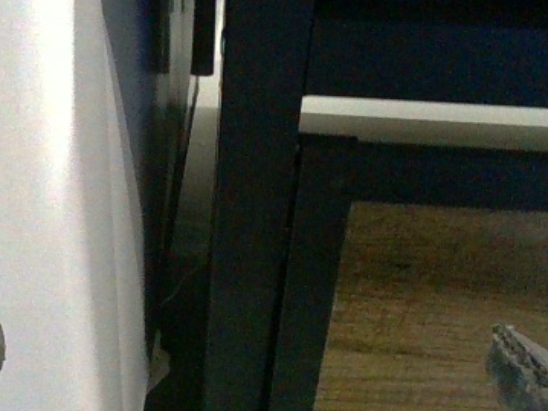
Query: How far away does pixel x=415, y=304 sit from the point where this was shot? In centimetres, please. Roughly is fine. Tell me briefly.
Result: Maybe 38 cm.
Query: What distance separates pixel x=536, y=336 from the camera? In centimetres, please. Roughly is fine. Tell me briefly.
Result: 40 cm, roughly.
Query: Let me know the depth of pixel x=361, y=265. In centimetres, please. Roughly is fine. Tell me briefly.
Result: Estimated at 37 cm.
